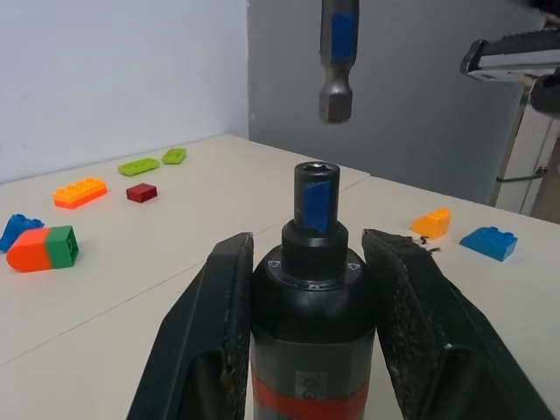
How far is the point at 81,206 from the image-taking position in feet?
1.528

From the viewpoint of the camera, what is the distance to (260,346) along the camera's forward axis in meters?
0.086

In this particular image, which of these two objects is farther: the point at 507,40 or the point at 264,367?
the point at 507,40

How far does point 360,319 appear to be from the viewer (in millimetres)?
80

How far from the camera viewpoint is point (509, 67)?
0.115 metres

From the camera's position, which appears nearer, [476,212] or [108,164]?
[476,212]

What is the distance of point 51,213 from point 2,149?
6.92 inches

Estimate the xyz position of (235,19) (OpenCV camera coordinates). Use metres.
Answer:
(-0.097, -0.425, 0.756)

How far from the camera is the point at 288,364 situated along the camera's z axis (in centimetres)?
8.2

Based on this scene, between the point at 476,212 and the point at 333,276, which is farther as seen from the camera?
the point at 476,212

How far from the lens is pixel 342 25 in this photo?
75 millimetres

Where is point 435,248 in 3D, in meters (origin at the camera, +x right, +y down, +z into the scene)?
(0.171, 0.042, 0.377)

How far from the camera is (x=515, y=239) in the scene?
365 millimetres

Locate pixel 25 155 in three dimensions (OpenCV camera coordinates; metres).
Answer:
(-0.404, -0.089, 0.542)

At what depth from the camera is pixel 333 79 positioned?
0.254 ft

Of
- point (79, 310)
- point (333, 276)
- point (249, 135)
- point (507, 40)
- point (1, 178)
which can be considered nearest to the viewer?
point (333, 276)

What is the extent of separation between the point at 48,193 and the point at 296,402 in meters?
0.543

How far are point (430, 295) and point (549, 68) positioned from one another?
0.293ft

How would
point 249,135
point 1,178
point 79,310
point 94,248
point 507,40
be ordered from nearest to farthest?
point 507,40, point 79,310, point 94,248, point 1,178, point 249,135

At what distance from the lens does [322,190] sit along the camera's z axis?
3.07 inches

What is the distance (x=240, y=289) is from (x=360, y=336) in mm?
32

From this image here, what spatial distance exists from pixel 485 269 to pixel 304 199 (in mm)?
342

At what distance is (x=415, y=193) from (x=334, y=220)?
0.477 meters
